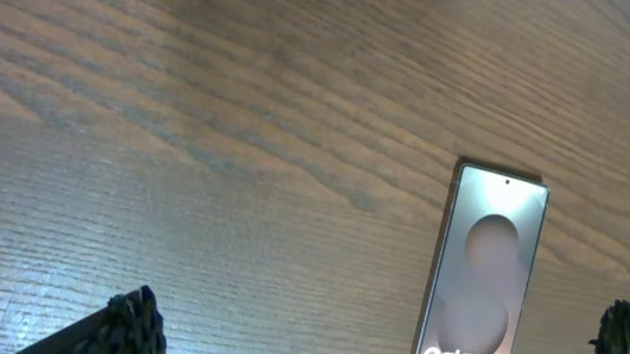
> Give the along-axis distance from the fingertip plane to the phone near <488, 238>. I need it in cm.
18.6 cm
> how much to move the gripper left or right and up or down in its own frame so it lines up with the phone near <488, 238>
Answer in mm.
73 mm right, then 108 mm down
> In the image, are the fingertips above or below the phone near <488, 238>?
below
